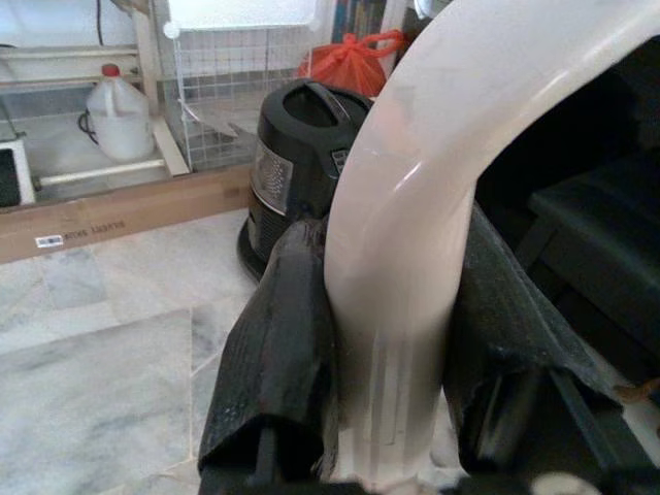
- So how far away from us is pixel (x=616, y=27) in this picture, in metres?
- Maybe 0.063 metres.
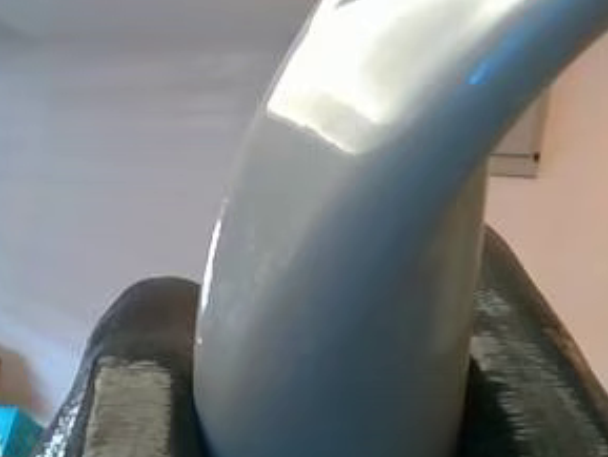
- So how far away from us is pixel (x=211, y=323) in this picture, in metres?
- Maybe 0.072 metres.
